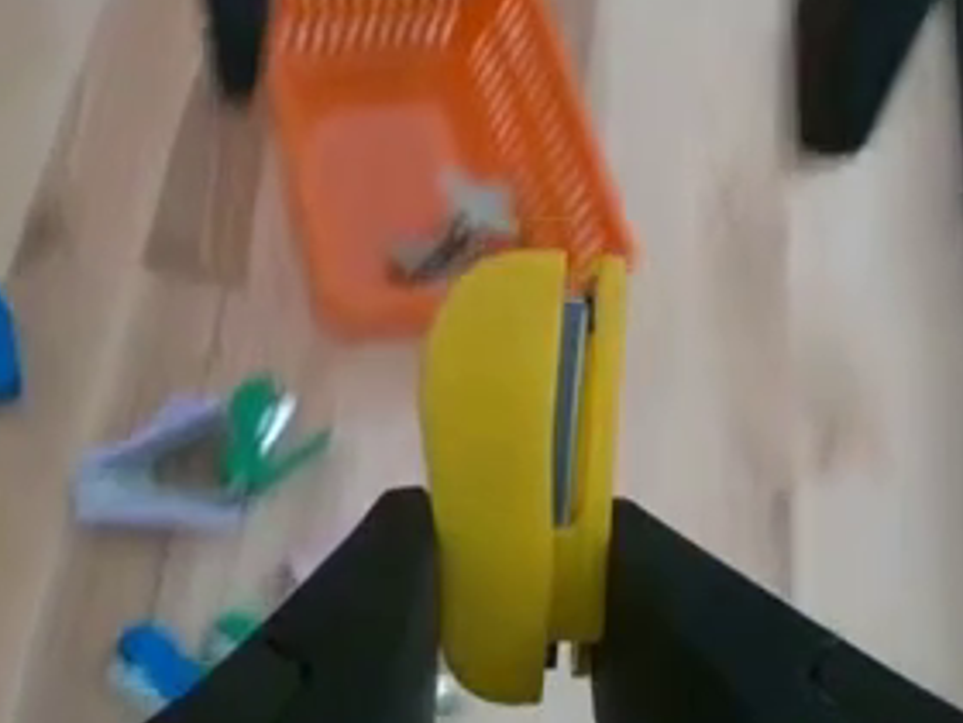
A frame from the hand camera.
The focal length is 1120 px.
**Measure the width of the yellow stapler at (x=531, y=325) from the image. Measure in inches.**
0.6 inches

**Along whichever side is longest, how long is the yellow stapler at (x=531, y=325)?
[a] 1.5 inches [b] 0.7 inches**
a

**Depth of the yellow stapler at (x=531, y=325) from the viewer?
[a] 8.0 inches [b] 1.7 inches [c] 3.7 inches [d] 17.4 inches**
c

